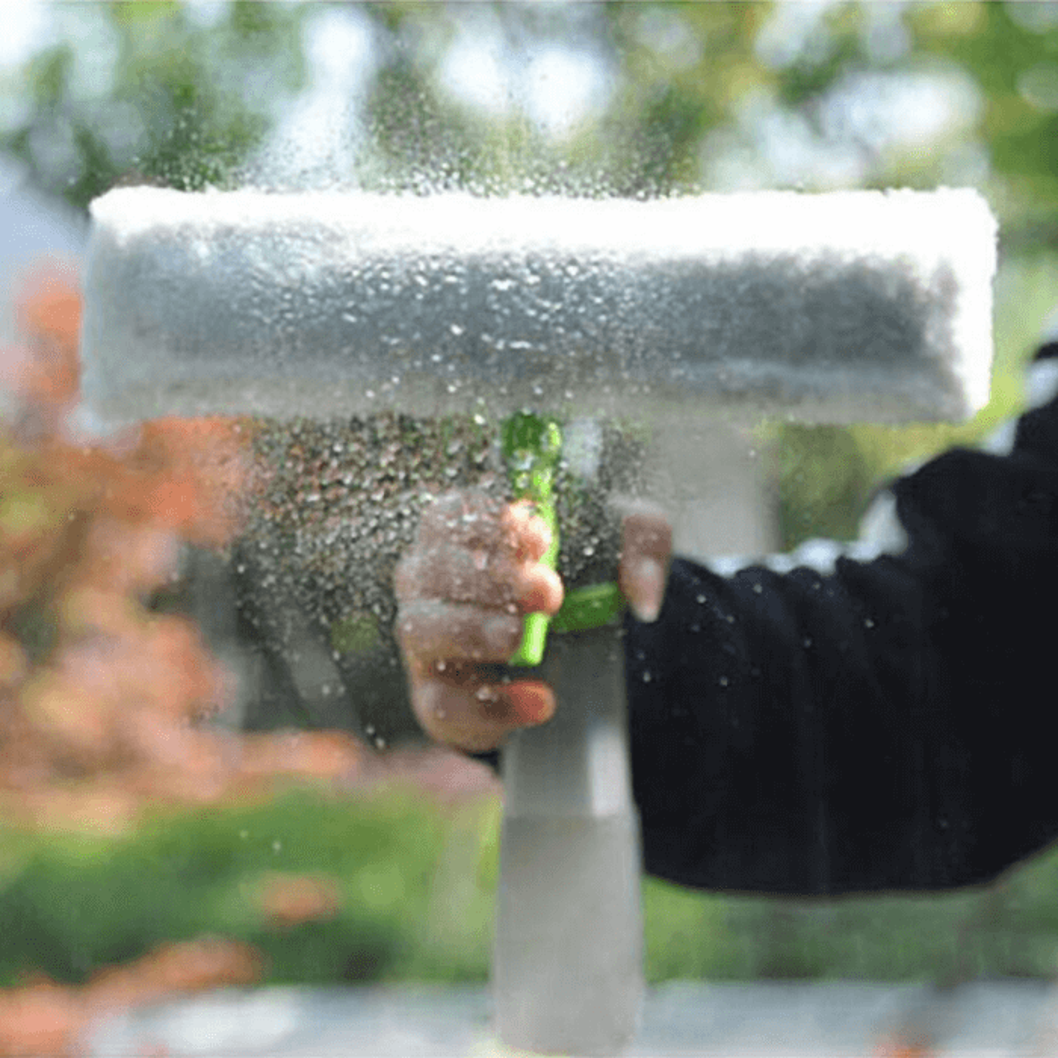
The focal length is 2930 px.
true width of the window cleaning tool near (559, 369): 0.28 metres
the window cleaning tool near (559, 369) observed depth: 0.92 metres
